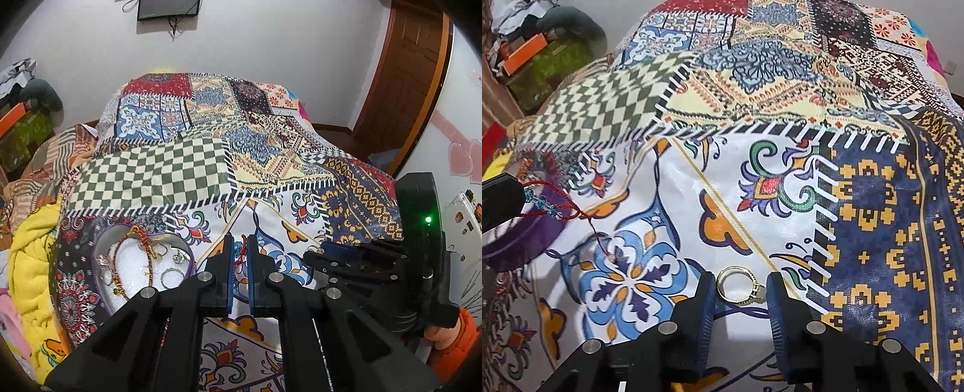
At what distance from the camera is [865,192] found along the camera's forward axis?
0.120 metres

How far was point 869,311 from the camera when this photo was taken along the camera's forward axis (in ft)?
0.331

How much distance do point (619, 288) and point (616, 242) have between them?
30 millimetres

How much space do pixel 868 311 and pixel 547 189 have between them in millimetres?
214

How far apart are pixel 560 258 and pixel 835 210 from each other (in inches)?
6.85

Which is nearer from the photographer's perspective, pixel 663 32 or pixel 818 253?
pixel 818 253

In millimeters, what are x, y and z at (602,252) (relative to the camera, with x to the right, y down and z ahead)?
(-74, 33, 139)

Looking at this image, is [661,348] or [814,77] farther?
[814,77]

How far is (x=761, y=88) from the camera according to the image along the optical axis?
0.183 meters

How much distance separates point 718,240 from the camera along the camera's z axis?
0.433ft

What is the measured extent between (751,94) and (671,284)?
5.67 inches

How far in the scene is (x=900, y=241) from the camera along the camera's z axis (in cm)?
11.2

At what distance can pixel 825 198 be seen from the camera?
0.125 metres

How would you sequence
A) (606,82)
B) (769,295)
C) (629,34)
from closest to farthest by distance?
(769,295) → (606,82) → (629,34)

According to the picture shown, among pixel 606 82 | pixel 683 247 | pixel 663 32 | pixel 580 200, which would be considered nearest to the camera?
pixel 683 247

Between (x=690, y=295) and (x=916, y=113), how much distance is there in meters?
0.237

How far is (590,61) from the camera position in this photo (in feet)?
4.406

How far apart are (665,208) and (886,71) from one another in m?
0.470

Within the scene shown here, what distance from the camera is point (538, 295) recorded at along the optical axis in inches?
4.94

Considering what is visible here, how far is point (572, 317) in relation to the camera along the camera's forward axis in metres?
0.116

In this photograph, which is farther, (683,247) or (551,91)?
(551,91)

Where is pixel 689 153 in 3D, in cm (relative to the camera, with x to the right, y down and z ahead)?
(-2.0, -2.5, 14.6)

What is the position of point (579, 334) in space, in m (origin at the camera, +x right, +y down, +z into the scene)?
(-0.083, 0.076, 0.109)
